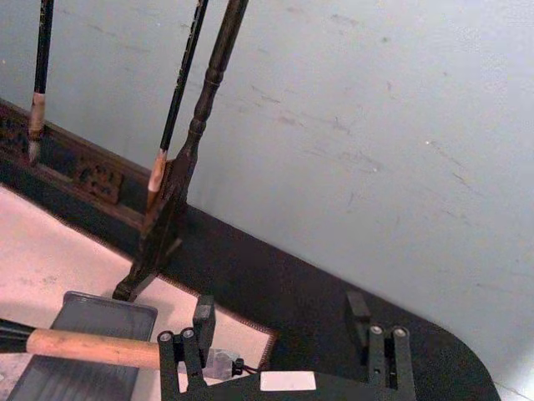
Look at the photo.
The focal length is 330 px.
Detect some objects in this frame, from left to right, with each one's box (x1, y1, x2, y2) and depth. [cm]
beige felt mat: [0, 186, 275, 401]; 30.0 cm
wooden handle brush: [0, 319, 159, 369]; 17.9 cm
gray plastic tray: [8, 292, 158, 401]; 17.6 cm
wooden handle brush: [28, 0, 53, 165]; 28.4 cm
dark wooden brush stand: [113, 0, 248, 301]; 28.8 cm
wooden handle brush: [147, 0, 209, 210]; 26.9 cm

